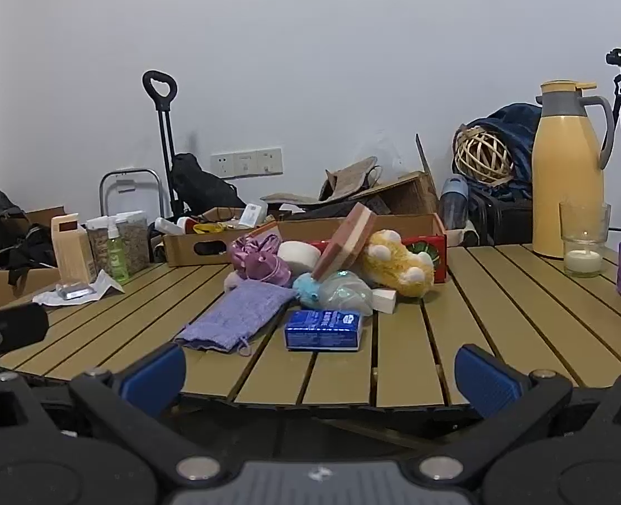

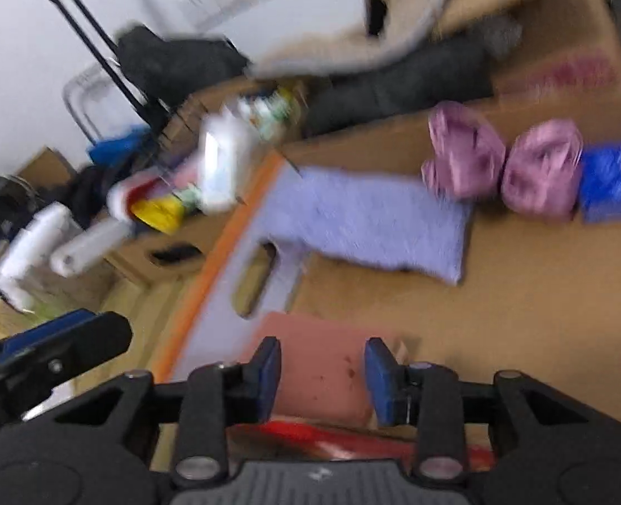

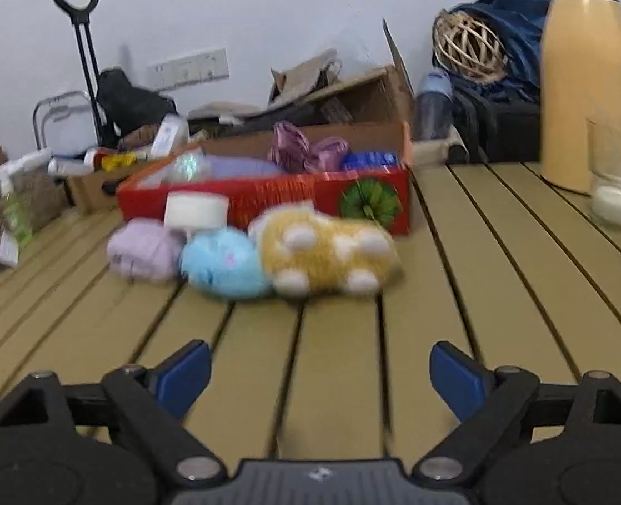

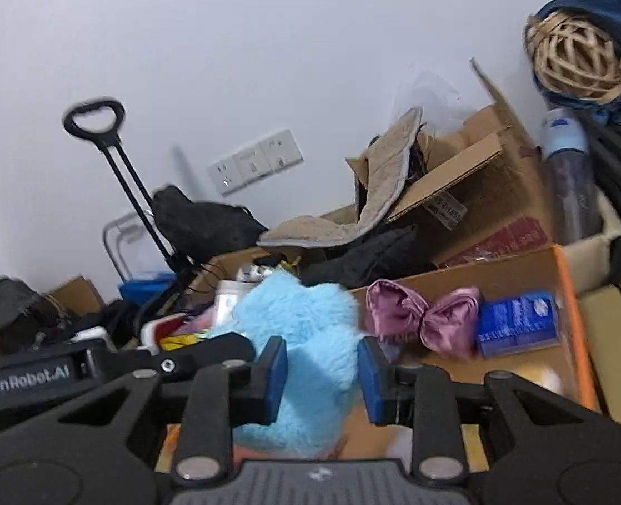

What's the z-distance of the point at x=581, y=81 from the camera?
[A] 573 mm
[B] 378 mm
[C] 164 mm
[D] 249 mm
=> A
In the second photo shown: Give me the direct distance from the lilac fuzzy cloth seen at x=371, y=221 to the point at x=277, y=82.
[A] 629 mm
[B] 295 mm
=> B
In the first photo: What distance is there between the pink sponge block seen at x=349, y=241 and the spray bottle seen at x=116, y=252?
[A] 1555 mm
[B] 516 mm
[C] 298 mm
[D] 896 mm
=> B
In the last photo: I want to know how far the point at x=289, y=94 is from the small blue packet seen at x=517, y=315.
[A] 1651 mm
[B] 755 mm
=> B
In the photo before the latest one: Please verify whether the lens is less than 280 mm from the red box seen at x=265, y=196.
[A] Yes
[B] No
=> B
